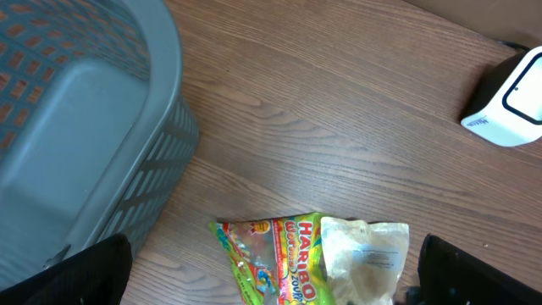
Q1. Would you say the spot at pixel [69, 102] lies more than 1000 millimetres from where the camera is?
A) Yes B) No
A1. B

Q2. how far away is the spot at pixel [157, 138] from the spot at pixel [364, 86]
A) 372 millimetres B) 236 millimetres
A2. A

Q3. The spot at pixel [226, 39] is further than the spot at pixel [111, 245] by how much?
A) 207 millimetres B) 365 millimetres
A3. B

Q4. which of the spot at pixel [157, 138] and the spot at pixel [222, 95] does the camera see from farther away
A) the spot at pixel [222, 95] B) the spot at pixel [157, 138]
A4. A

Q5. Along the viewing direction, how far away is the spot at pixel [329, 94]?
A) 794 millimetres B) 446 millimetres
A5. B

Q6. distance camera the spot at pixel [364, 86]
A) 448 millimetres B) 712 millimetres
A6. A

Q7. Tell me the distance between the spot at pixel [111, 245] and the spot at pixel [69, 102].
A) 460 millimetres B) 106 millimetres C) 221 millimetres
A7. A

